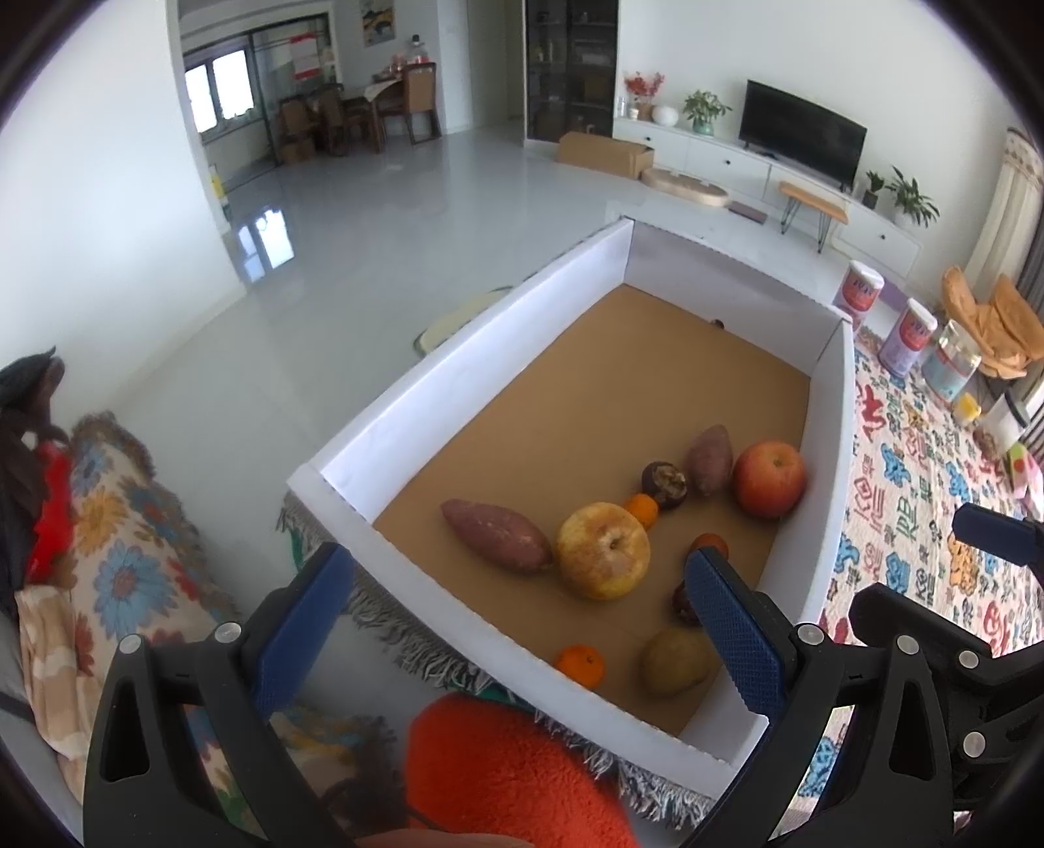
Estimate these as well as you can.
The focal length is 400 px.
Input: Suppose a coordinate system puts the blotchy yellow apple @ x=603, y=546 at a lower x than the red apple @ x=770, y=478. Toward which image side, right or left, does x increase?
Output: right
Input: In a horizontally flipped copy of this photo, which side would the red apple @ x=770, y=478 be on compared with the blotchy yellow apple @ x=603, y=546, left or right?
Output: left
